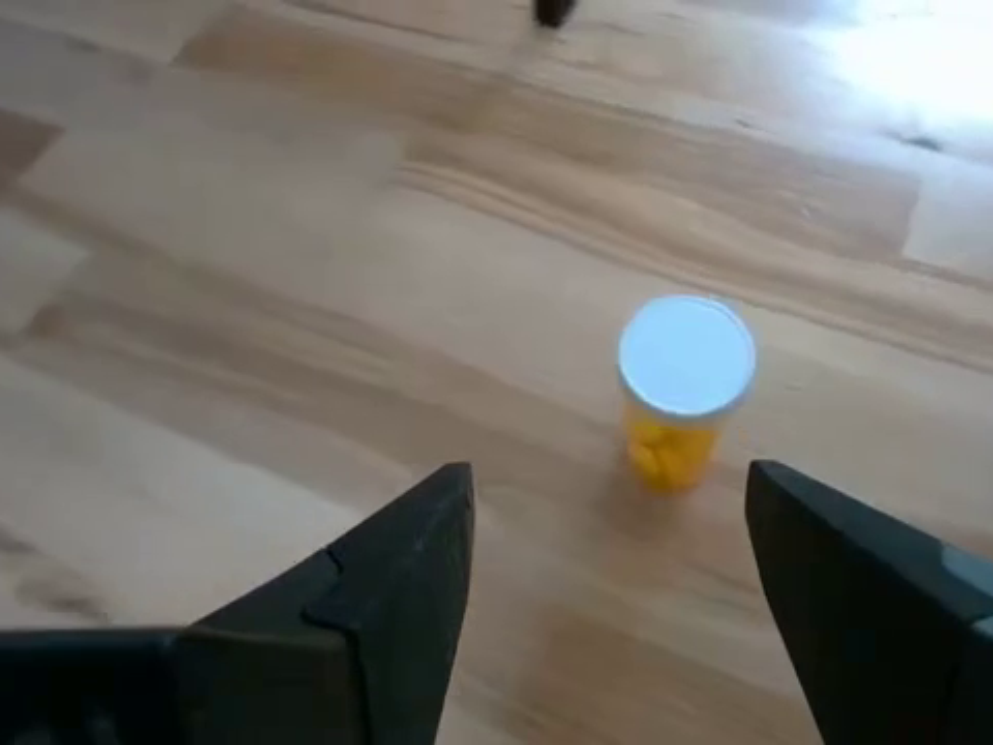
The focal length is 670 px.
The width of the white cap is 2.6 centimetres.
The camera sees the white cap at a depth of 13.1 centimetres.
